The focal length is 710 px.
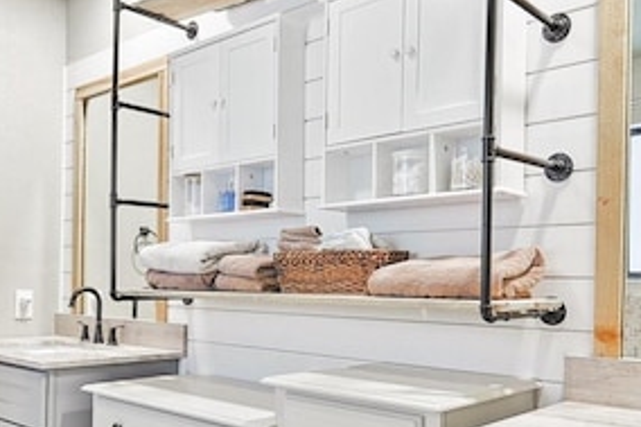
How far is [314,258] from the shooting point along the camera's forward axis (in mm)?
1974

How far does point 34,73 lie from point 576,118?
8.30 feet

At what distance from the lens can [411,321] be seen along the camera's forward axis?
1.99 meters

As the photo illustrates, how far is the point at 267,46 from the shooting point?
2.30m

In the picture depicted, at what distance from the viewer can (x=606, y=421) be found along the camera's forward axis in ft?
4.70

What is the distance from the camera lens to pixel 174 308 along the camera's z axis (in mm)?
2688

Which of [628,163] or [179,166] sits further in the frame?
[179,166]

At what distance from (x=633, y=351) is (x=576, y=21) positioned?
793 millimetres

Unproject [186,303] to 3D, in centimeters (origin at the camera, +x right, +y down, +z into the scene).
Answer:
(-51, 34, 261)

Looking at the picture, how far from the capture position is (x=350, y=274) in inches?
74.5

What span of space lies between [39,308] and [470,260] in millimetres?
2356

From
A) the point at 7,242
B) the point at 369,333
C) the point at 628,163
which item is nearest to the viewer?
the point at 628,163

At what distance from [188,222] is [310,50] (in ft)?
2.54

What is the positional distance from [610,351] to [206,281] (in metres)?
1.21

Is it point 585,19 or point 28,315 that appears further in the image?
point 28,315

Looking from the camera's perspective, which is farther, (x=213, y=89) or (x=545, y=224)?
(x=213, y=89)

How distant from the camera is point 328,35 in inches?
83.0

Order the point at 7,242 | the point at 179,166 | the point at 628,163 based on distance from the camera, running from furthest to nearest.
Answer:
the point at 7,242, the point at 179,166, the point at 628,163

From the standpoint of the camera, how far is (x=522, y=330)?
5.85 feet

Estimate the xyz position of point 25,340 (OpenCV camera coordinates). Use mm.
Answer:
(-1313, 566, 3043)

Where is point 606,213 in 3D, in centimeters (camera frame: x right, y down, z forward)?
(66, 1, 168)

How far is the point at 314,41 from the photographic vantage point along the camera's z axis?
7.56 feet

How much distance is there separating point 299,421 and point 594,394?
68cm
